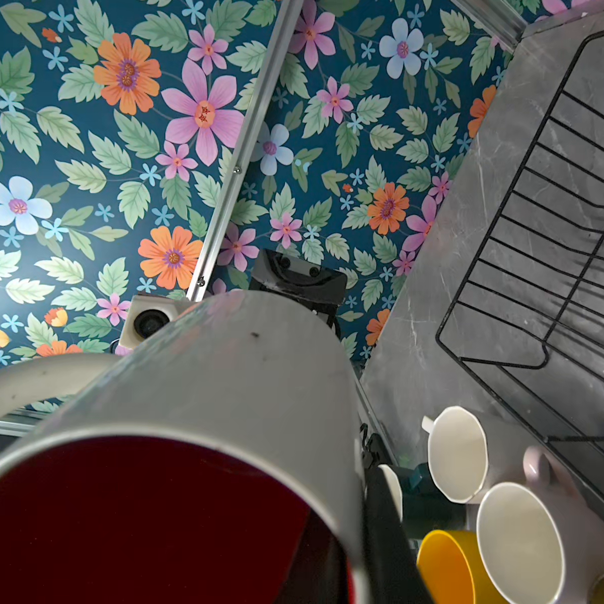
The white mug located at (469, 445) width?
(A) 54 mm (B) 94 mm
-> B
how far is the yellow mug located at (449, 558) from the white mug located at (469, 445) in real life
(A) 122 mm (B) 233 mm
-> A
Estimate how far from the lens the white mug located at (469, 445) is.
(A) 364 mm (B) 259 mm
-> A
